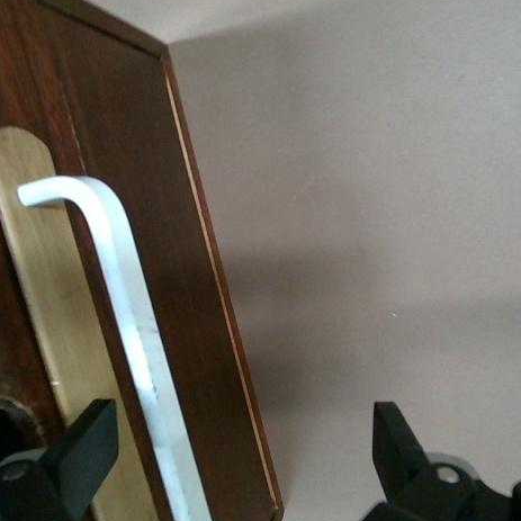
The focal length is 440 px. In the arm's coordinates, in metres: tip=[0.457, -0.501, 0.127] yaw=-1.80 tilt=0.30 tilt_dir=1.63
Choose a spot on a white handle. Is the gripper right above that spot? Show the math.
White handle: at (102, 209)
Going straight down, the gripper lands at: (314, 317)
Error right in the image ≈ -0.040 m
Error up in the image ≈ 0.082 m
Image right, in the arm's axes = (cos(yaw), sin(yaw)) = (cos(-1.80), sin(-1.80)) = (-0.227, -0.974)
Image up, in the arm's axes = (-sin(yaw), cos(yaw)) = (0.974, -0.227)
Move = error right · image right + error up · image up = -0.040 · (-0.227, -0.974) + 0.082 · (0.974, -0.227) = (0.089, 0.020) m
New position = tip + move = (0.457, -0.501) + (0.089, 0.020) = (0.546, -0.481) m
Length of the move = √(0.089² + 0.020²) = 0.091 m
Lined up (within 0.02 m)? 0.091 ≥ 0.02, so no
